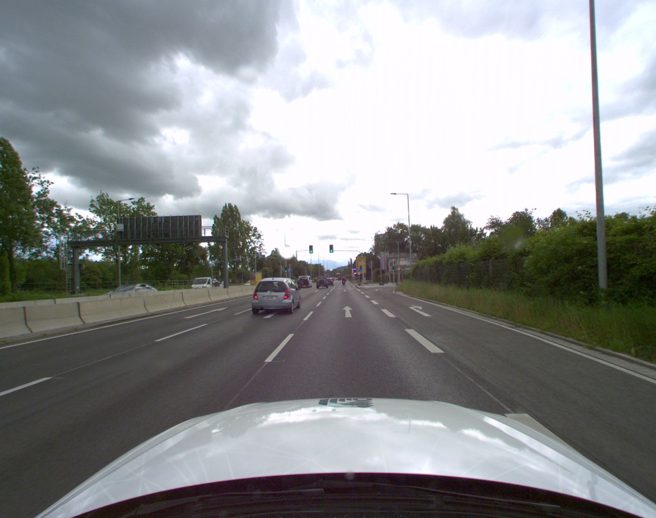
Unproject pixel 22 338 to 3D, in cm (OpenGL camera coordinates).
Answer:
(-775, -201, -861)

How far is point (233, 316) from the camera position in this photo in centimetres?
1335

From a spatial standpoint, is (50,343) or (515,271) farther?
(515,271)

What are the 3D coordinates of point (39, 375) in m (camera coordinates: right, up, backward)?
(-4.61, -1.86, -5.37)

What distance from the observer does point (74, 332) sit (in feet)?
32.3

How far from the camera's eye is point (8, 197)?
28711mm

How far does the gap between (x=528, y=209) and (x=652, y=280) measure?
2893 inches

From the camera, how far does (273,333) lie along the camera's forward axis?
9.21 m

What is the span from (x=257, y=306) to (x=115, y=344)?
589cm

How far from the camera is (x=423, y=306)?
1648 centimetres

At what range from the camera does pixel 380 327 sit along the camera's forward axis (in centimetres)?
987

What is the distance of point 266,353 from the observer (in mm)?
6741

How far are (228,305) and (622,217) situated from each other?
732 inches

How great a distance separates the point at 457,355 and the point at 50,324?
37.0ft

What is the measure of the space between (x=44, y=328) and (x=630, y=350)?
566 inches

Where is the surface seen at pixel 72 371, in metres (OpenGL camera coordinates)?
(-4.25, -1.87, -5.58)

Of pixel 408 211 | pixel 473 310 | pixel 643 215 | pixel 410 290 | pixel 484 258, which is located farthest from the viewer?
pixel 408 211

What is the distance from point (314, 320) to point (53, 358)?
7154 mm

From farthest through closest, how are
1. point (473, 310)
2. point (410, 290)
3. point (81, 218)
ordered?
point (81, 218) → point (410, 290) → point (473, 310)

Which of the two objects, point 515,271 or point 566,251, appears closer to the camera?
point 566,251

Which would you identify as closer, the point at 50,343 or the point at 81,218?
the point at 50,343

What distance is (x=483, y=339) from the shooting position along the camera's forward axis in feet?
25.1

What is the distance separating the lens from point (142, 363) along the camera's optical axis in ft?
20.0
